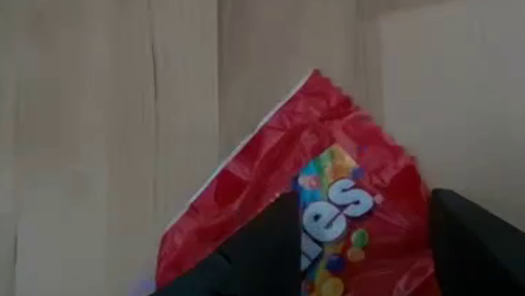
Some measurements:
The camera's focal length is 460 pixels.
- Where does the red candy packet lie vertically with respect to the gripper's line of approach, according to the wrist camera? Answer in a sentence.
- The tool-frame vertical offset from the gripper line to the red candy packet comes out to 0.011 meters up.
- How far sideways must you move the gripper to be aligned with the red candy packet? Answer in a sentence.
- The left/right gap between the gripper fingers and the red candy packet measures 0.009 meters left.
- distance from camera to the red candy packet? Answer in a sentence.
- Along the camera's viewing axis, the red candy packet is 0.114 meters out.
